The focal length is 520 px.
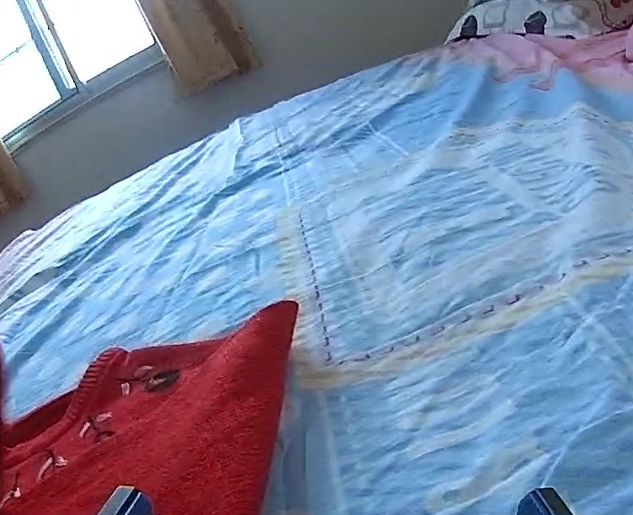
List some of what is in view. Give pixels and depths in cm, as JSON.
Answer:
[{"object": "blue bedsheet", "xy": [497, 277], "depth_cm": 26.8}]

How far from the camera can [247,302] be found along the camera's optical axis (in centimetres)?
35.0

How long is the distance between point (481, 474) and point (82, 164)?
2.27 meters

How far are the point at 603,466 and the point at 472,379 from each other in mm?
76

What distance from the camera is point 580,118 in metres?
0.41

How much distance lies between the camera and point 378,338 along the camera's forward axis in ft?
0.87

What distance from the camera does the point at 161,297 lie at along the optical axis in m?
0.42

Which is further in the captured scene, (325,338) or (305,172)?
(305,172)

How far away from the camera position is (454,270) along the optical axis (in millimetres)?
289

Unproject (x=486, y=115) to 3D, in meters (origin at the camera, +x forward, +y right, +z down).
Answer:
(0.534, 0.183, -0.161)

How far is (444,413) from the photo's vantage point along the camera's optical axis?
0.20m

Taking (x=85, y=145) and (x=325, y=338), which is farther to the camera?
(x=85, y=145)

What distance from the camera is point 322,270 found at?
351mm

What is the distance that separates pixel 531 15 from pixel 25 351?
1.13 metres

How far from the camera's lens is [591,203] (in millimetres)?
292

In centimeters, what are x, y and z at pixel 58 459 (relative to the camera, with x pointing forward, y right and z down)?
(27.0, -15.9, 11.6)

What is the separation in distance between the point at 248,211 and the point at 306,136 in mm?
273

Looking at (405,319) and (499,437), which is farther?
(405,319)
